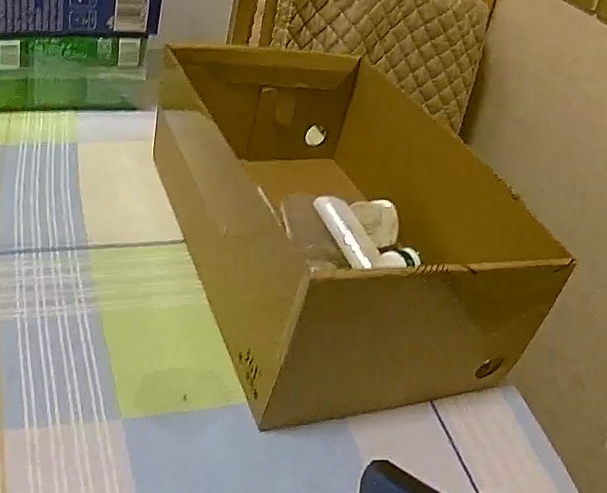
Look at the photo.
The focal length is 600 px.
(1) camera to the spot at pixel (86, 217) distance pls
(in centimetres) Format: JSON
Solution: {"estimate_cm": 49.5}
(2) Estimate the true distance between the spot at pixel (50, 416) and the spot at pixel (239, 103). (in centimetres) Format: JSON
Solution: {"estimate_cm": 36.6}
(3) What's the camera depth reading for the spot at pixel (294, 54)? (in centimetres) Format: JSON
Solution: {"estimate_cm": 57.7}
